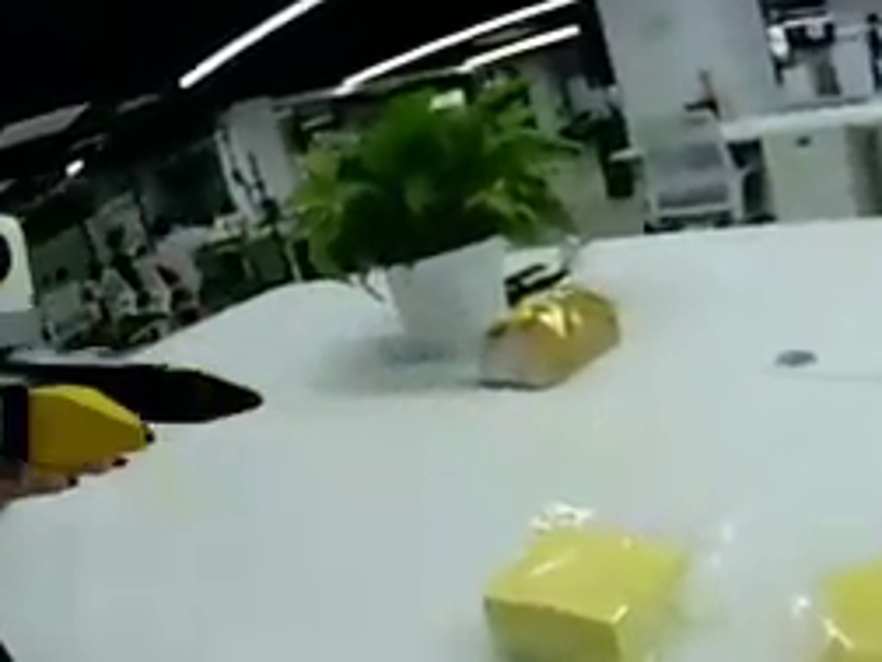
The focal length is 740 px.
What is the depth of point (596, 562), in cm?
36.9
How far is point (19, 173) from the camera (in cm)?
466.6
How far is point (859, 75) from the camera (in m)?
4.87
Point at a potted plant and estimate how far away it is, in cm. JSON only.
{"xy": [435, 187], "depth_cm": 81.9}
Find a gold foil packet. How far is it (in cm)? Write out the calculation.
Position in the image: (551, 334)
Endpoints: (483, 380), (606, 298)
Apparent span = sqrt((606 - 483)^2 + (380 - 298)^2) = 148 px
True span ≈ 15.7 cm
Distance = focal length * true span / apparent span = 740 * 15.7 / 148 = 78.5 cm
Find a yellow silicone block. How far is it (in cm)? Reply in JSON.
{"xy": [582, 607], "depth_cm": 33.8}
